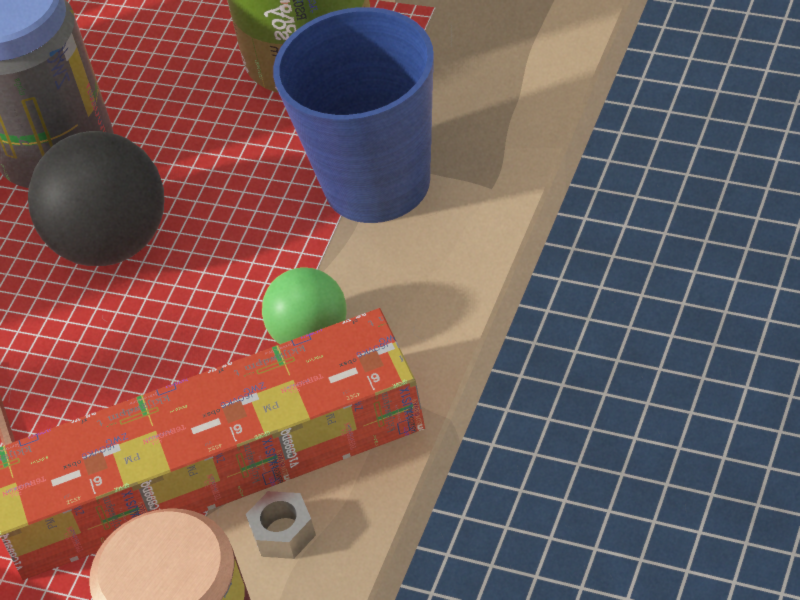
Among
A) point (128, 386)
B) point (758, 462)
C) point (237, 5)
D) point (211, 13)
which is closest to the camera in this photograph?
point (128, 386)

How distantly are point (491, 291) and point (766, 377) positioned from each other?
919 mm

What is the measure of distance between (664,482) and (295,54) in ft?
2.927

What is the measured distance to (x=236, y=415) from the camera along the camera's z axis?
871mm

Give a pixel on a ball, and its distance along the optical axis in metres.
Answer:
(96,198), 0.942 metres

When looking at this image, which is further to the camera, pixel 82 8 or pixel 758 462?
pixel 758 462

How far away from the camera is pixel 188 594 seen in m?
0.699

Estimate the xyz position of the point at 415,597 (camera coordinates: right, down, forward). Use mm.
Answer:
(13, 258, 1713)

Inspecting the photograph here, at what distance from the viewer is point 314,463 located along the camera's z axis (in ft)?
2.914

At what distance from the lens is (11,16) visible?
958mm

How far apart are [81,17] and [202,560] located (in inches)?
19.43

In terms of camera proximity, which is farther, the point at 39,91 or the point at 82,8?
the point at 82,8

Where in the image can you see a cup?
[356,79]

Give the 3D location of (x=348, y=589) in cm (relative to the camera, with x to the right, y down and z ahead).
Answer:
(-2.2, 12.5, 85.0)

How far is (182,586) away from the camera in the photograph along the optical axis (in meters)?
0.702

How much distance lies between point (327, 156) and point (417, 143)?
44mm

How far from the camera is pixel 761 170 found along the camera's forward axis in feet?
6.501

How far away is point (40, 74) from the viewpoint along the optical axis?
3.174 feet

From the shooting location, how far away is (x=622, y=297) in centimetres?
189.9
